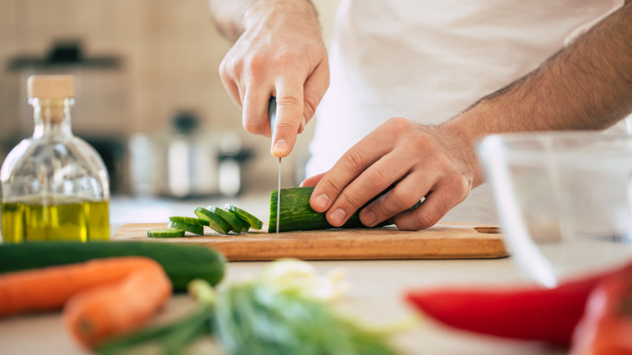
Operator: How far from the camera would you say the cork stopper at (50, 87) is (cm)? Just the number.
Robot: 76.1
Operator: How far from the camera would you say the cucumber at (305, 212) is (cm)? Just the number.
Robot: 93.3
Operator: How far from the camera would you say the sliced cucumber at (189, 220) is (cm)? Just the number.
Robot: 91.3
